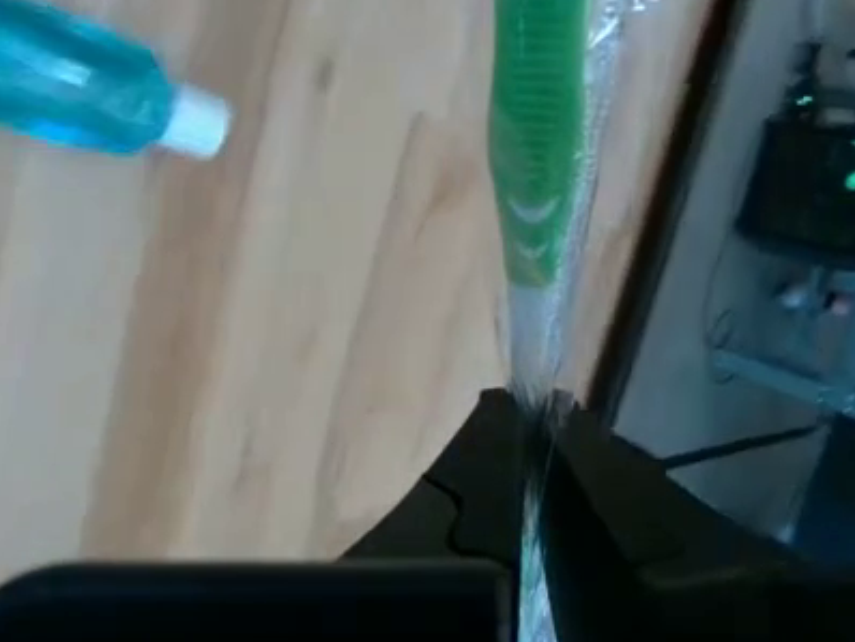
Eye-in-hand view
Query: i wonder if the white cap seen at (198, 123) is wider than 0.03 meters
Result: no
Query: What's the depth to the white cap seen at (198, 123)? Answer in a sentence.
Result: The white cap seen at (198, 123) lies at roughly 0.233 meters from the camera.
